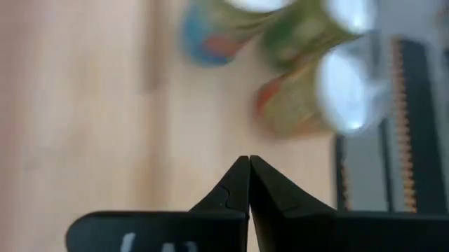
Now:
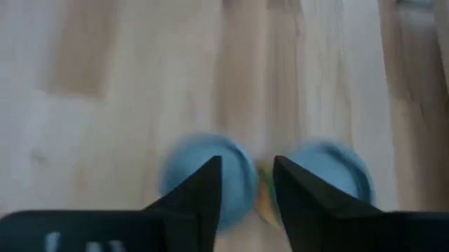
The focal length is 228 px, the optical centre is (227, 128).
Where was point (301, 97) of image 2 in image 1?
[19, 93]
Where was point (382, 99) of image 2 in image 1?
[125, 92]
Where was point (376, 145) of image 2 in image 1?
[108, 137]
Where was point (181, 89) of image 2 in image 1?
out of view
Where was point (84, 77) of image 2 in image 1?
out of view
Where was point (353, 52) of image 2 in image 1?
[98, 45]
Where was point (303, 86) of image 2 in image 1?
[24, 81]
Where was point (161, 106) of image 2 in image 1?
out of view
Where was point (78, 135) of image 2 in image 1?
out of view
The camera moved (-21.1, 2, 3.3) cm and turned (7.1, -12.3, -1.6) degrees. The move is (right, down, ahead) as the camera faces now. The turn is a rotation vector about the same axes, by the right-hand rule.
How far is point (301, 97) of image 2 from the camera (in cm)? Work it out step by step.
Match in image 1: (19, 93)
Lens distortion: small
Without the rotation = (19, 93) rotated by (-7.1, 12.3, 1.6) degrees = (97, 120)
Shift in x = 97 − 301 = -204 px
Pixels from centre = 97 − 227 = -130 px
Depth = (focal length × move right − pixels from centre × move ahead) ÷ shift = (228 × (-21.1) − (-130) × 3.3) ÷ (-204) = (-4810.8 − (-429)) ÷ (-204) = -4381.8 ÷ (-204) = 21.5 cm
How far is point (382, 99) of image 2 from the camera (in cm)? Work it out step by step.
Match in image 1: (125, 92)
Lens distortion: small
Without the rotation = (125, 92) rotated by (-7.1, 12.3, 1.6) degrees = (181, 120)
Shift in x = 181 − 382 = -201 px
Pixels from centre = 181 − 227 = -46 px
Depth = (focal length × move right − pixels from centre × move ahead) ÷ shift = (228 × (-21.1) − (-46) × 3.3) ÷ (-201) = (-4810.8 − (-151.8)) ÷ (-201) = -4659 ÷ (-201) = 23.2 cm
